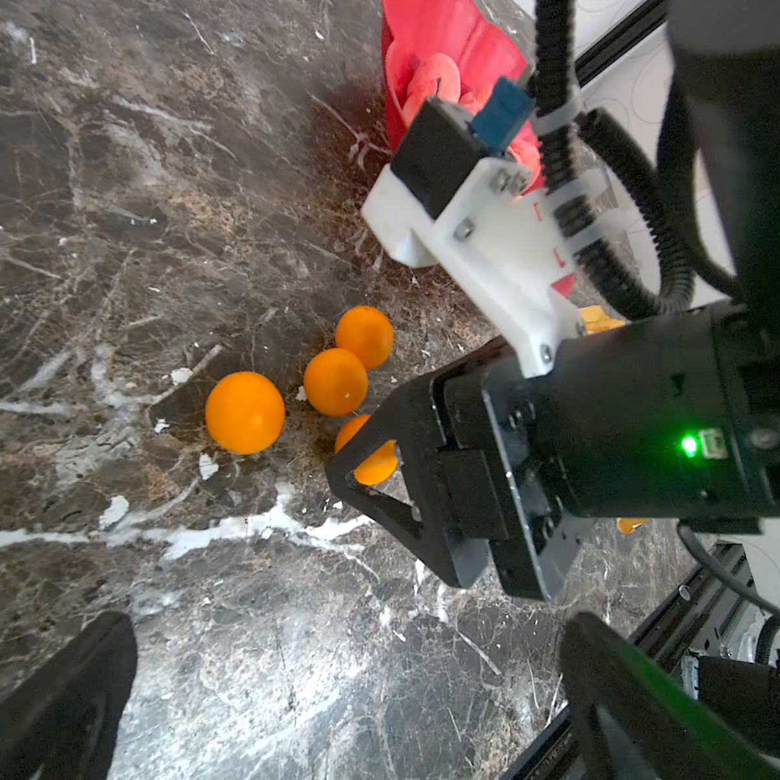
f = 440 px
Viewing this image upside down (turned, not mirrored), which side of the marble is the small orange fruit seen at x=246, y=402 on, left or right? Left
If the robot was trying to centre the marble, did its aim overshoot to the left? No
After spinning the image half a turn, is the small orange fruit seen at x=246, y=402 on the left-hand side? No
